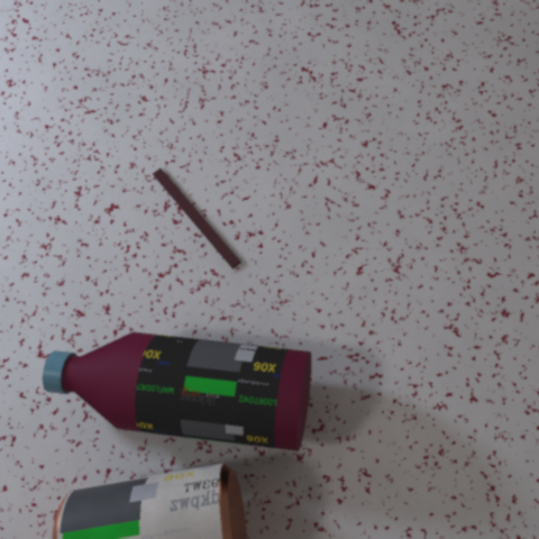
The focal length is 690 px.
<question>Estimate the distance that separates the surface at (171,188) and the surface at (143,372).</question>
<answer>About 7.2 inches</answer>
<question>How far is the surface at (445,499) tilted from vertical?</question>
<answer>About 90°</answer>
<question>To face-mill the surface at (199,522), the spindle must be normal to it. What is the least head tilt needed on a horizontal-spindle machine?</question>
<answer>About 89°</answer>
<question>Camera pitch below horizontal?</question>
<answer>About 68°</answer>
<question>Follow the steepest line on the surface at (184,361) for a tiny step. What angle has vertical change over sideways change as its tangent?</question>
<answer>About 21°</answer>
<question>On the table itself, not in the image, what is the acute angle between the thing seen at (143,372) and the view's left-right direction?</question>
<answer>About 9°</answer>
